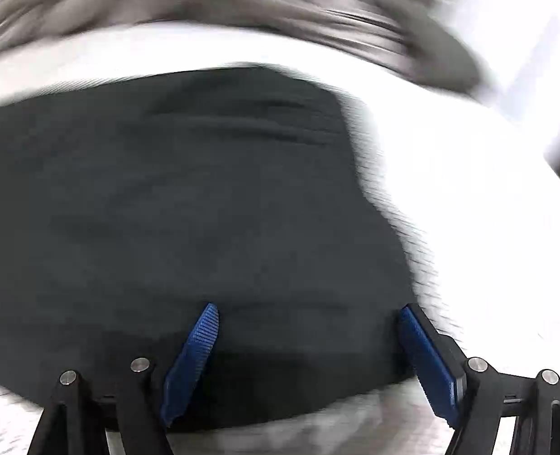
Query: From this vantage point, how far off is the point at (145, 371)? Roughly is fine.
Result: It's roughly 3 in from the lens.
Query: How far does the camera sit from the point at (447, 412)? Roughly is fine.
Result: That's 2 in.
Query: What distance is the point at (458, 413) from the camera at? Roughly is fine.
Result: Maybe 2 in.
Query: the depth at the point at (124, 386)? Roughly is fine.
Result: It's 2 in away.
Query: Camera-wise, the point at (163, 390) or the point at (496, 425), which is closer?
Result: The point at (496, 425) sits closer.
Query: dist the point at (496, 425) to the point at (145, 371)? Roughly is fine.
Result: Roughly 4 in.
